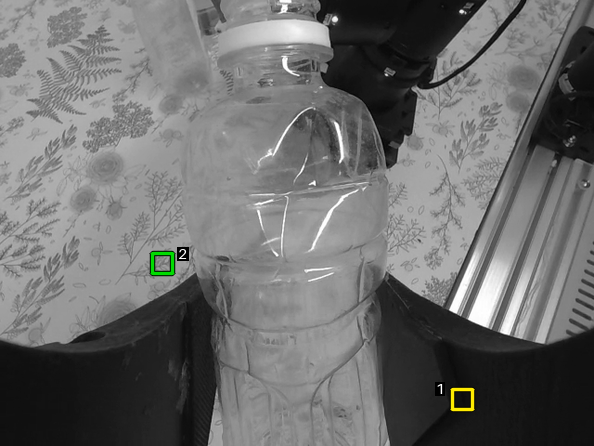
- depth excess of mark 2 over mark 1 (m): 0.304
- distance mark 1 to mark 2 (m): 0.342
